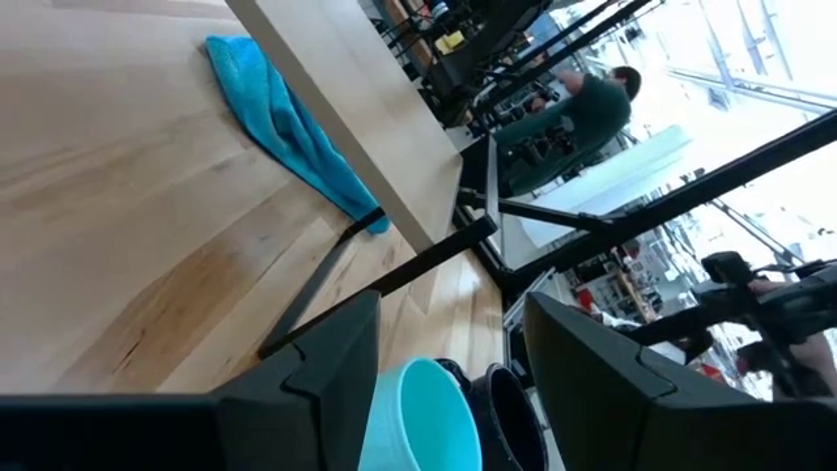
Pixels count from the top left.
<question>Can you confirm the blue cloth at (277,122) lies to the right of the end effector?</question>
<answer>No.</answer>
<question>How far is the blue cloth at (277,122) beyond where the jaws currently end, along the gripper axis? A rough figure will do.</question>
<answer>0.35 m.</answer>
